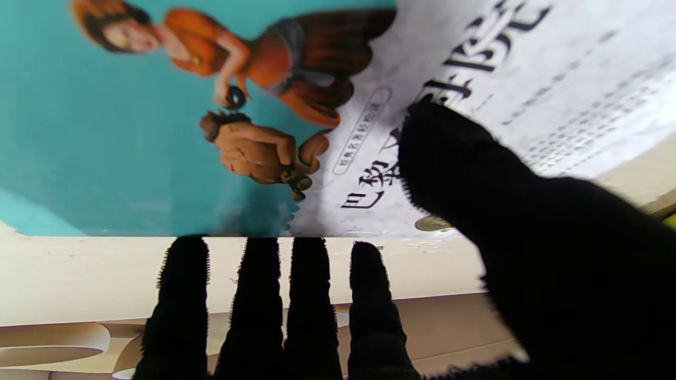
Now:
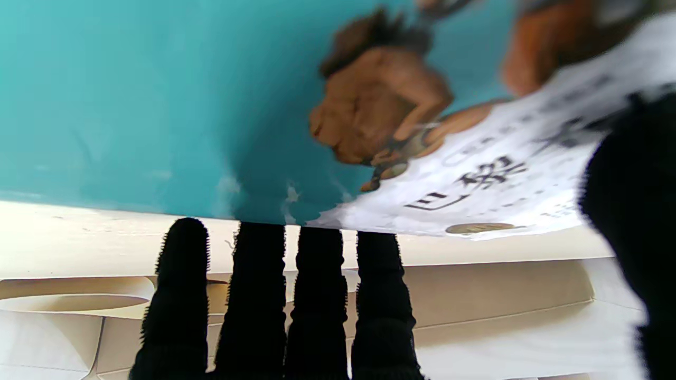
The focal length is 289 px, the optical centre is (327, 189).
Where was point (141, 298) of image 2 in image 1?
[92, 349]
